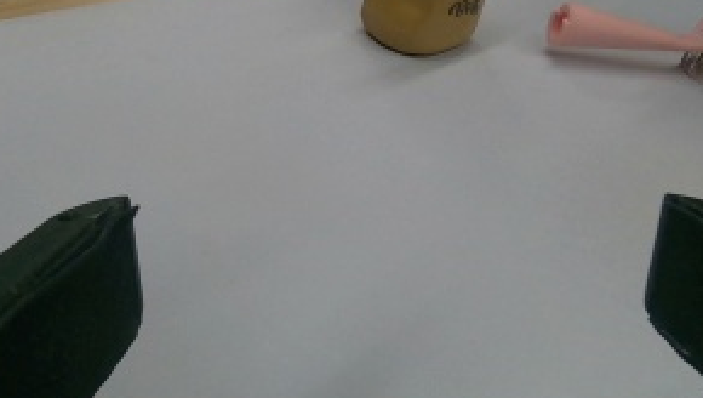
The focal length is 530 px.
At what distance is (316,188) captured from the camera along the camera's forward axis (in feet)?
0.786

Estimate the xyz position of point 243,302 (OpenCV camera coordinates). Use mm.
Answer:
(-39, 37, 189)

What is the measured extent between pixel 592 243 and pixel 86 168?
22.7 cm

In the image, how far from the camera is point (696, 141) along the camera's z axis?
31.1cm

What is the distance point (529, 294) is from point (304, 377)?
94mm

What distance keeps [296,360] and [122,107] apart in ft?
0.564

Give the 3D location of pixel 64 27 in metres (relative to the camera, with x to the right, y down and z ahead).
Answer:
(-0.185, -0.110, 0.329)

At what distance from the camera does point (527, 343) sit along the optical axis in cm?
19.0

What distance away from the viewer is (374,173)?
0.252 meters

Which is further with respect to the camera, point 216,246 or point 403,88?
point 403,88

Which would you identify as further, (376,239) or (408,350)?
(376,239)

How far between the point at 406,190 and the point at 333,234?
0.046m

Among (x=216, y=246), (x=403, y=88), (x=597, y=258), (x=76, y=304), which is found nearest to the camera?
(x=76, y=304)

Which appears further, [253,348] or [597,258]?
[597,258]

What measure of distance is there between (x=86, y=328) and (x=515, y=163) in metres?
0.238

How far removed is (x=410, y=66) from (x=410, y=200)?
0.131 metres

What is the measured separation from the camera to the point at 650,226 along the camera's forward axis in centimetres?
24.7

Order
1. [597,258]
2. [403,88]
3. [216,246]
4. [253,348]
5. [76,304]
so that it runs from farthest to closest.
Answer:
1. [403,88]
2. [597,258]
3. [216,246]
4. [253,348]
5. [76,304]

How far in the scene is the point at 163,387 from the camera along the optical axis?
0.161m

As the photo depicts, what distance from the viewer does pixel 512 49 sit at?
1.245 feet

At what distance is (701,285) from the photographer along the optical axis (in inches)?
3.09

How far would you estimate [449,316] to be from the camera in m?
0.195

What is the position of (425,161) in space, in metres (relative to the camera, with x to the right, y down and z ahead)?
(0.037, -0.019, 0.265)
